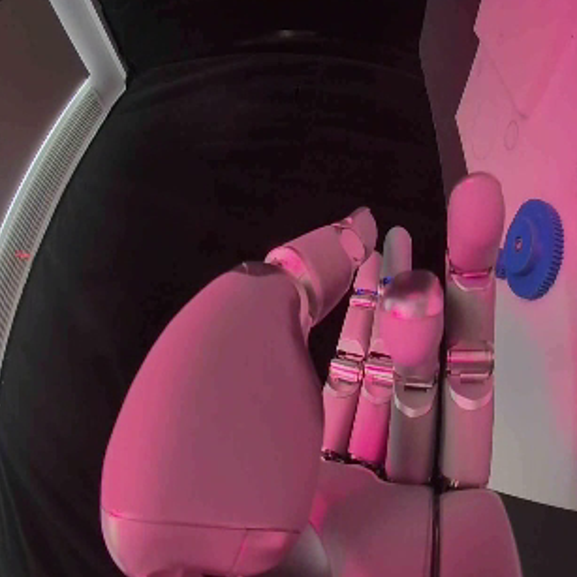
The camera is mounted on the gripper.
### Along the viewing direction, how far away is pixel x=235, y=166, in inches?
Estimated at 33.2 in.

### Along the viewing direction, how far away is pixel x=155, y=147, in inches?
Estimated at 38.1 in.

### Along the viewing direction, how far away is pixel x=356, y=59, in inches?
Estimated at 36.6 in.

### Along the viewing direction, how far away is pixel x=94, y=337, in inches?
Estimated at 29.3 in.

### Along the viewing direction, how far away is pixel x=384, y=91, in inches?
Estimated at 33.6 in.

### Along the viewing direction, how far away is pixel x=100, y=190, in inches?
Estimated at 38.0 in.

